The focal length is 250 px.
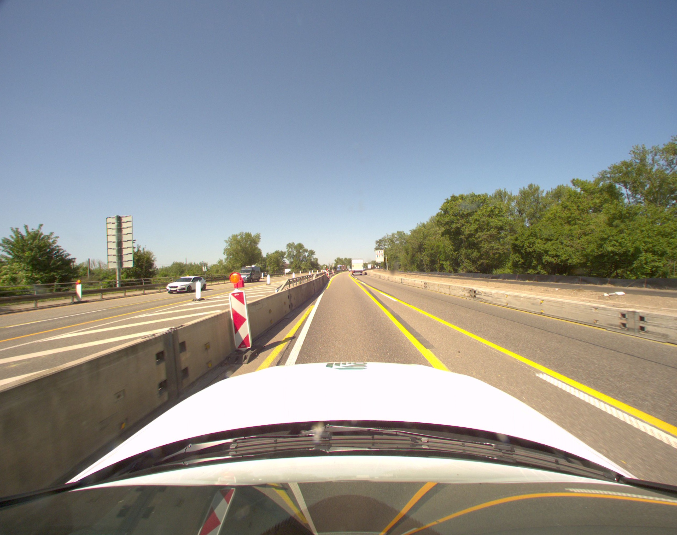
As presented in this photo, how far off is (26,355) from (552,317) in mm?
13672

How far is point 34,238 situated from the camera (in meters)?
21.2

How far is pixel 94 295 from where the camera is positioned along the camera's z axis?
21438mm

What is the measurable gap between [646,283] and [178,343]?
780 inches

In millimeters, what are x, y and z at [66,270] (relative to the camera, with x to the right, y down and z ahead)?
(-24187, 385, 22168)

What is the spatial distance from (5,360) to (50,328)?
4472 millimetres

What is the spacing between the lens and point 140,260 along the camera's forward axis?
2918cm

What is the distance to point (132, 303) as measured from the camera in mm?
16164

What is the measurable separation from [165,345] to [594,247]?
22.7m

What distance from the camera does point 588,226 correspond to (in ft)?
60.2

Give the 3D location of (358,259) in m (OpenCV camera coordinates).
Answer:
(2.98, -1.38, 50.57)

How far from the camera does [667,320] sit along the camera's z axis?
15.7ft

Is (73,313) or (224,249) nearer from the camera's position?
(73,313)

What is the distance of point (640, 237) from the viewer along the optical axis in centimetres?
1344

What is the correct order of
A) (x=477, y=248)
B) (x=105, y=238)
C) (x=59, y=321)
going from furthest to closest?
1. (x=477, y=248)
2. (x=105, y=238)
3. (x=59, y=321)

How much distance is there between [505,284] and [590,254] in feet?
16.8

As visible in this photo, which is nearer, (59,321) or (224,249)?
(59,321)

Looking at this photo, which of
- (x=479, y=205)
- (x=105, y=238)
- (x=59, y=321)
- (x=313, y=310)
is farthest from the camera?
(x=479, y=205)

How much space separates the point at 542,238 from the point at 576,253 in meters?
3.23

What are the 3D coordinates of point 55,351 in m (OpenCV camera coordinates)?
(-7.24, 2.12, 6.38)

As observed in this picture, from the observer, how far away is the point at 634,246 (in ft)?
43.4

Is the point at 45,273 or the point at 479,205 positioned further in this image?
the point at 479,205

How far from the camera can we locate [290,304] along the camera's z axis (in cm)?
905
